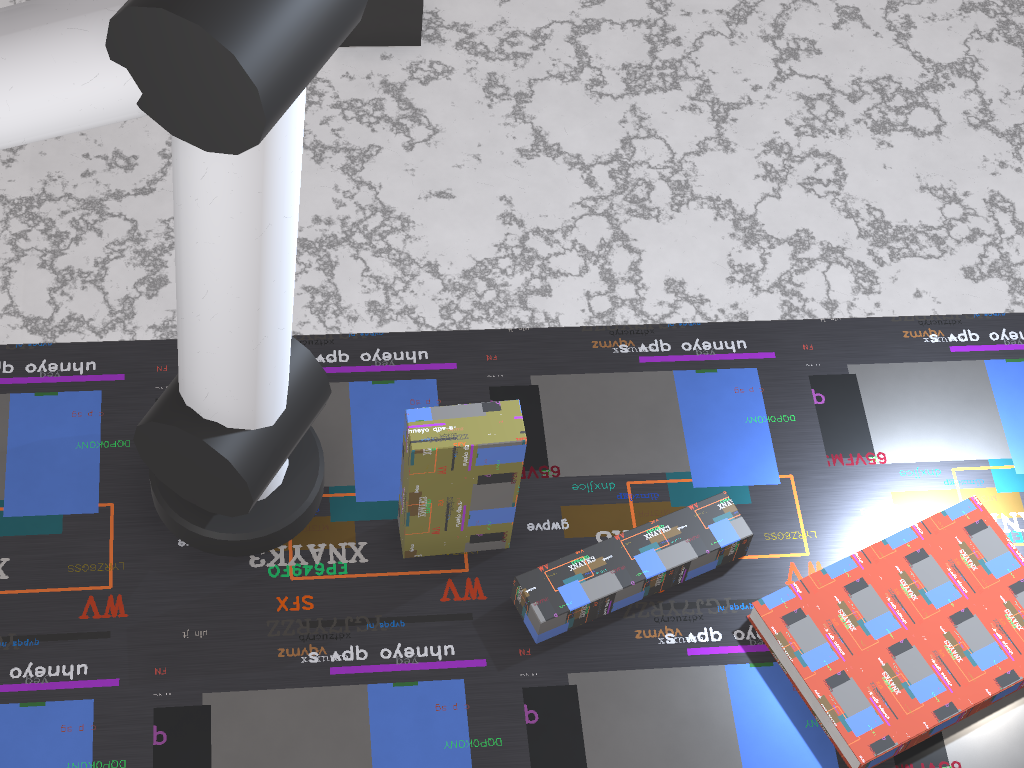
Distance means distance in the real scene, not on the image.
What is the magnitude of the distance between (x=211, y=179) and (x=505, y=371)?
1.749ft

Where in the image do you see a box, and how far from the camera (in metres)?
(630,566), 1.547 metres

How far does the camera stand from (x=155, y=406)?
1479mm

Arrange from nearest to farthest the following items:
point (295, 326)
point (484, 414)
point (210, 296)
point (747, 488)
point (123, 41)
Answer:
point (123, 41) → point (210, 296) → point (484, 414) → point (747, 488) → point (295, 326)

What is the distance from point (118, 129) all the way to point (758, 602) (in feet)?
4.860

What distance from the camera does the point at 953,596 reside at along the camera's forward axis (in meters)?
1.572

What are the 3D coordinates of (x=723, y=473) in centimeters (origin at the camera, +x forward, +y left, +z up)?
(164.9, -18.3, -7.7)

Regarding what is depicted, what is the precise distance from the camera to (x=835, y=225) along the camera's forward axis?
8.911ft

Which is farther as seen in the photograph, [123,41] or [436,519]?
[436,519]

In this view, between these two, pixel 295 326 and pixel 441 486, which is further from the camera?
pixel 295 326

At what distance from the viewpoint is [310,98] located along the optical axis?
2.768 metres

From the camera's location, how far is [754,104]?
2.835 m

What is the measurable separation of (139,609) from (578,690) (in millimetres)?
358

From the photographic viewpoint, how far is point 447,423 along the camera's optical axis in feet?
4.769

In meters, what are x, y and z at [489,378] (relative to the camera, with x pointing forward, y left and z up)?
(1.684, 0.020, 0.005)

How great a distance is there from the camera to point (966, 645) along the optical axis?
5.076 ft

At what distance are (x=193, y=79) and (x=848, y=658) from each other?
741 millimetres

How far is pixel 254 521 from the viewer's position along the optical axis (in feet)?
5.065
